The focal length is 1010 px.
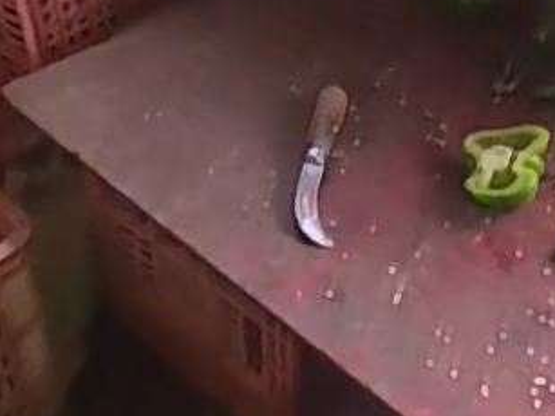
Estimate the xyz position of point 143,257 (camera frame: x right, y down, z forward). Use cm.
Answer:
(-13.6, 5.0, 105.4)

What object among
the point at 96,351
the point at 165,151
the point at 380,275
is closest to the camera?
the point at 380,275

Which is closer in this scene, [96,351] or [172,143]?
[172,143]

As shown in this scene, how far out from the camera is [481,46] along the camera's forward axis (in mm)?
1011

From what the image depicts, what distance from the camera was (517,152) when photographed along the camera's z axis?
2.749ft

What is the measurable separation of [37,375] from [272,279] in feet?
1.258

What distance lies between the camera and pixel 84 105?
0.956 metres

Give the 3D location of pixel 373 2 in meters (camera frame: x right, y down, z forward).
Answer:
(0.106, -0.227, 1.109)

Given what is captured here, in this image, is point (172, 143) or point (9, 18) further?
point (9, 18)

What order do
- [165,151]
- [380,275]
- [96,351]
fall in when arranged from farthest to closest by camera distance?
[96,351], [165,151], [380,275]

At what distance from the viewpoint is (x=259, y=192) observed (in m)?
0.855

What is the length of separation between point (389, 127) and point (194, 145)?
0.179 metres

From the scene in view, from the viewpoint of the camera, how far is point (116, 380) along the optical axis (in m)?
1.098

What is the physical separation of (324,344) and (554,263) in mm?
201

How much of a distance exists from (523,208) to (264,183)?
219 millimetres

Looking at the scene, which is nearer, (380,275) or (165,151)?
(380,275)

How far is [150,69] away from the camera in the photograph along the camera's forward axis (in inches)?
39.59

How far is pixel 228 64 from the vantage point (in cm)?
101.5

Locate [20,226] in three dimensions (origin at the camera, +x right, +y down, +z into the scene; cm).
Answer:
(-23.1, 1.7, 94.3)

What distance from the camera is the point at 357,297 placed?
0.761m

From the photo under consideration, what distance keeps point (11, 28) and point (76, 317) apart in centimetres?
32.9

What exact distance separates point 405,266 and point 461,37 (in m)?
0.343

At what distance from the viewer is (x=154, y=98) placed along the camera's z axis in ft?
3.177
